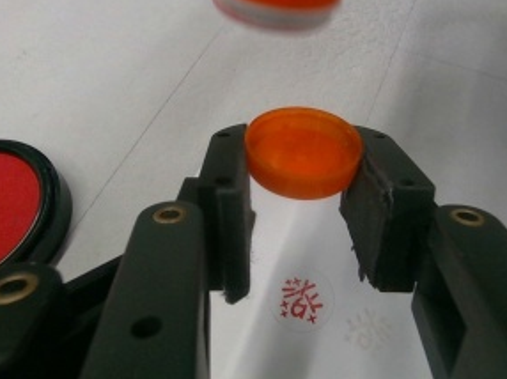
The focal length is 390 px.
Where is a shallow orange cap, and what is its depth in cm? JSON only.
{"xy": [304, 146], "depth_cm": 8.1}
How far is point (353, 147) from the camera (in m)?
0.081
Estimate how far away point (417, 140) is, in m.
0.175
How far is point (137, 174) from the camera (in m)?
0.166
